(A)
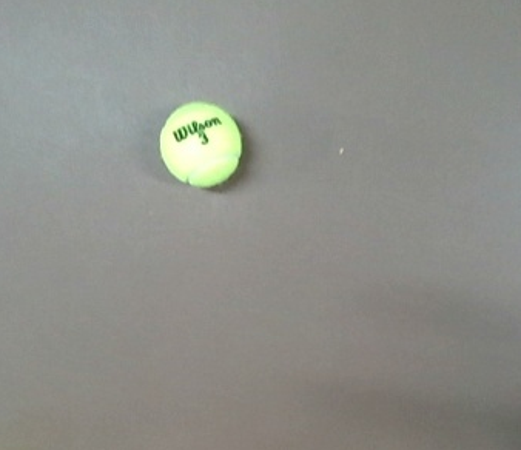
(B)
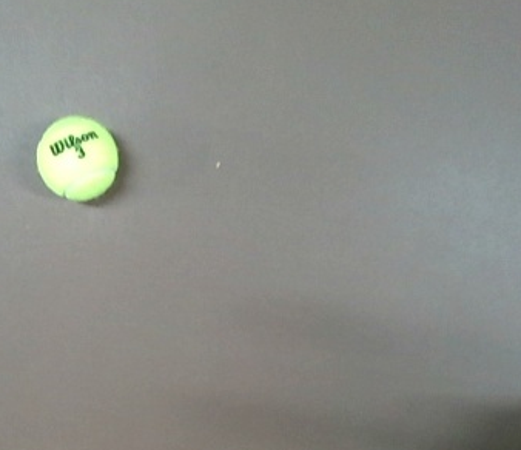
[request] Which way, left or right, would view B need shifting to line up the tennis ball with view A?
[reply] Right.
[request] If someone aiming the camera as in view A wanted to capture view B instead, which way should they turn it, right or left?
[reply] Right.
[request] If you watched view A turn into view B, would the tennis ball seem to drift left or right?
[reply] Left.
